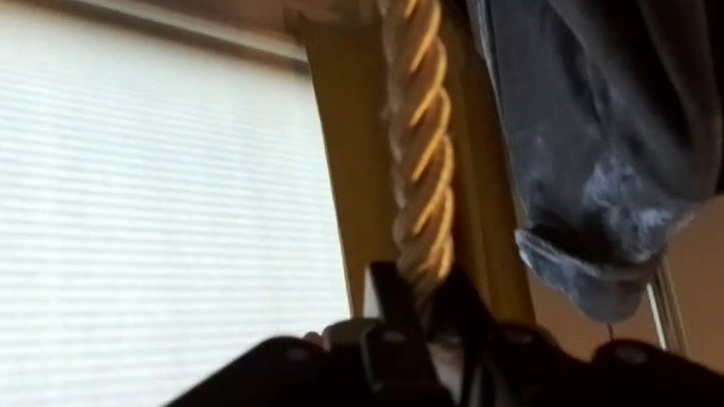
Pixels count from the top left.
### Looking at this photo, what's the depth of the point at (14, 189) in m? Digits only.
1.11

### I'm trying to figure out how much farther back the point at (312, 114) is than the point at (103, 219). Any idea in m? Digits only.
0.48

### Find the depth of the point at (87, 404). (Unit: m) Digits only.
1.10

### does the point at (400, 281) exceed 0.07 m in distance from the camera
Yes.

